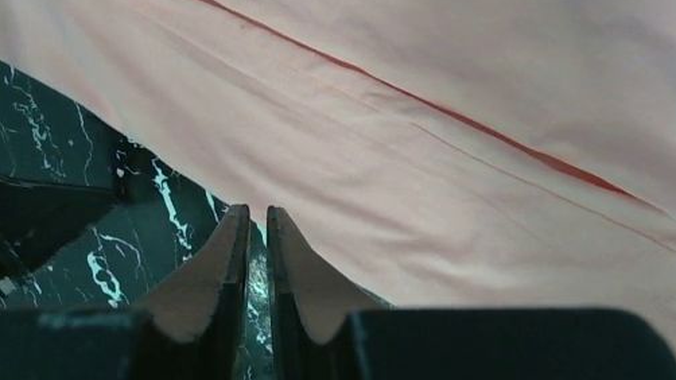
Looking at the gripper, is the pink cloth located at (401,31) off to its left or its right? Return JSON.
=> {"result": "right"}
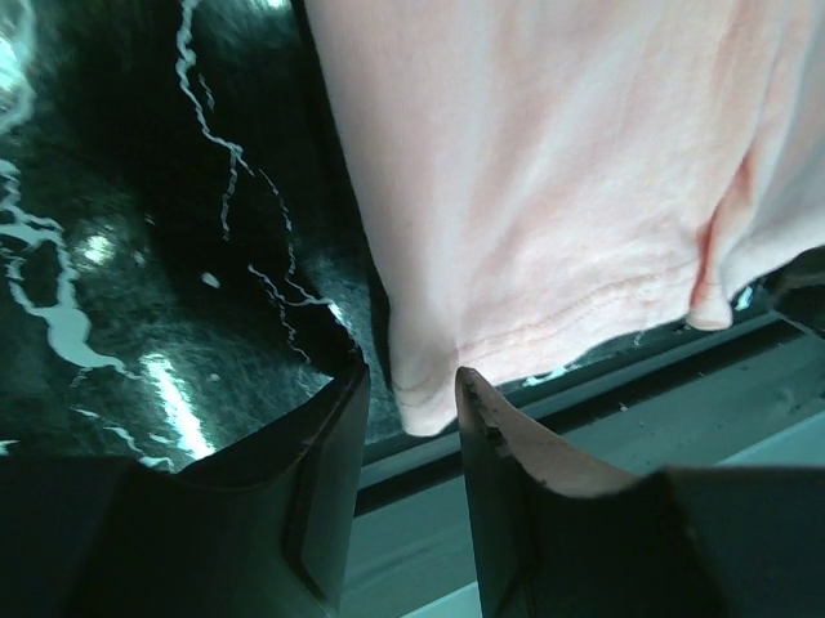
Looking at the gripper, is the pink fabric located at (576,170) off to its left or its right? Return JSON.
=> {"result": "right"}
